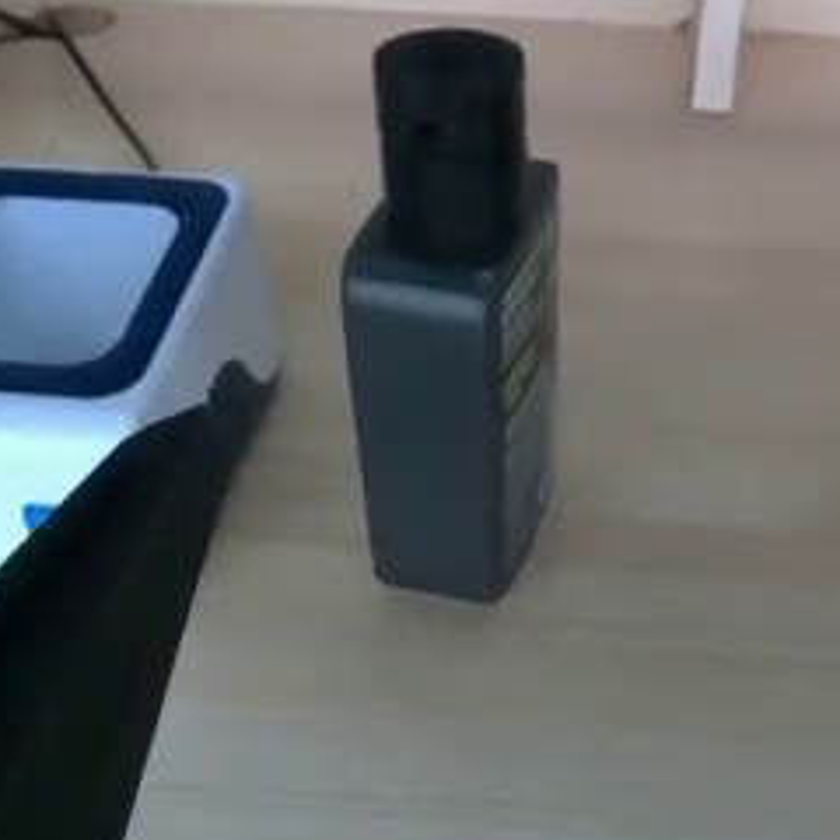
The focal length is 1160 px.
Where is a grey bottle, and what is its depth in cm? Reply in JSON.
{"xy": [449, 348], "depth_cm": 25.4}
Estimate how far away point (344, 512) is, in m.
0.341
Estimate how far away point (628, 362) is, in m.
0.399
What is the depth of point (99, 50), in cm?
57.6
